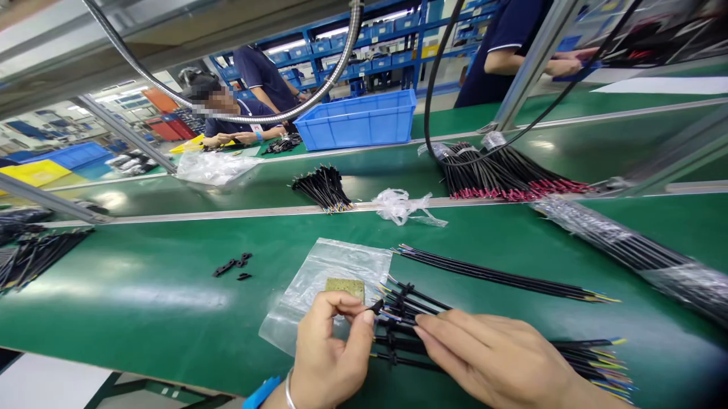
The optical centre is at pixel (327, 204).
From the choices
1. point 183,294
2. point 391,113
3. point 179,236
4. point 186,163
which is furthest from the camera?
point 186,163

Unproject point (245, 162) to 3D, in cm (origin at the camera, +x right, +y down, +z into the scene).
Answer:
(-38.8, -26.2, 84.1)

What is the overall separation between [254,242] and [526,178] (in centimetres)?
68.8

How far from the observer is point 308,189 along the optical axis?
0.57 m

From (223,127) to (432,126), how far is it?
1.47m

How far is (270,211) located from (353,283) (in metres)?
0.35

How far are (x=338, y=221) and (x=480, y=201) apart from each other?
33.1cm

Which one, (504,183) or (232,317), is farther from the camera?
(504,183)

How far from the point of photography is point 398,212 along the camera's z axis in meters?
0.38

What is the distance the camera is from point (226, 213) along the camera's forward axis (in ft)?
1.89

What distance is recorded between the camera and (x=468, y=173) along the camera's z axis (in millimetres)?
458

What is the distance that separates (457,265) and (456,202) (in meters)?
0.20

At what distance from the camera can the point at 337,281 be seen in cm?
32.2

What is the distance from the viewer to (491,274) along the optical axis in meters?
0.28

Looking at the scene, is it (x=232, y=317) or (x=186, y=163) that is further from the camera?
(x=186, y=163)

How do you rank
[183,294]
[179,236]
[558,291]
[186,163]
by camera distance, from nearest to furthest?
[558,291] < [183,294] < [179,236] < [186,163]

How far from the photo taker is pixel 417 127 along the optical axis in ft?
4.35

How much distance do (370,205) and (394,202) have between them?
6.9cm

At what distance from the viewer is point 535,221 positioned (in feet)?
1.18

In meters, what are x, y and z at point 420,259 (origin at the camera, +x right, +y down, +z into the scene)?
(0.169, 0.134, 0.328)

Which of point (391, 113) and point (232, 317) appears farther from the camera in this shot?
point (391, 113)

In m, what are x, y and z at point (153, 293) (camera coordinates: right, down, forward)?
(-0.383, 0.259, 0.389)

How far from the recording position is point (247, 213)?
554mm
